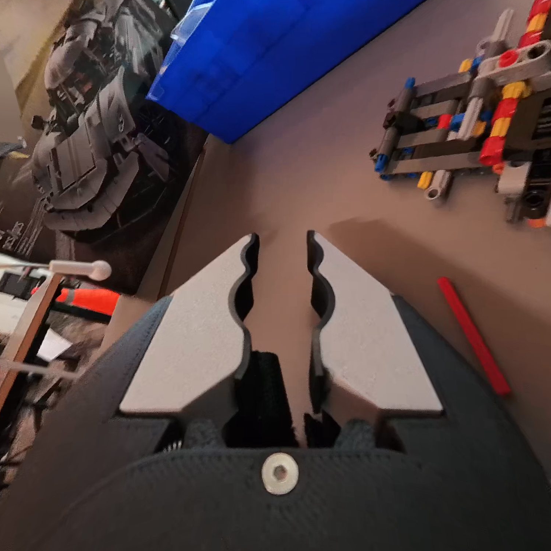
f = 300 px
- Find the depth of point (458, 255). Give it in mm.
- ~127 mm
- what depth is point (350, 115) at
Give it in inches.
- ~8.6 in
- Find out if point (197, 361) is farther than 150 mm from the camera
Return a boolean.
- false
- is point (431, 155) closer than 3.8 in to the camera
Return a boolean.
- false
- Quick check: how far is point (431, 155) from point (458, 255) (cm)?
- ~5.4 cm
